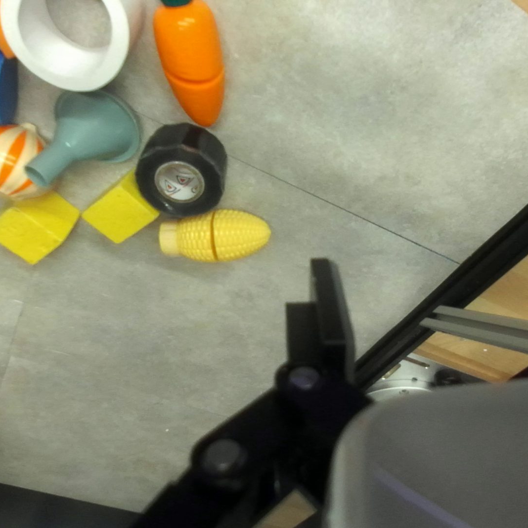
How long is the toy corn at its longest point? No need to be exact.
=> 0.08 m
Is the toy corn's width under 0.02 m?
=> no
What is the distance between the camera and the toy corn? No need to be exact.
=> 0.37 m
